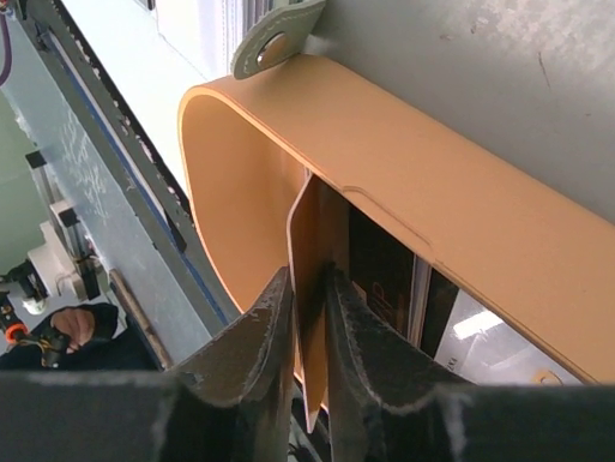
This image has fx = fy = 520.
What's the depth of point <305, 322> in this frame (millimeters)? About 126 millimeters.
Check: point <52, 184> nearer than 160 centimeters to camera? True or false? True
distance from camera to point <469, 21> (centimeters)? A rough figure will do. I'd estimate 12 centimeters.
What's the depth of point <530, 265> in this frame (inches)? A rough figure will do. The depth is 4 inches.
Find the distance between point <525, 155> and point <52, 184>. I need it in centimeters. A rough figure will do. About 95 centimeters.
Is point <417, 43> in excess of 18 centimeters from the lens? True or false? False
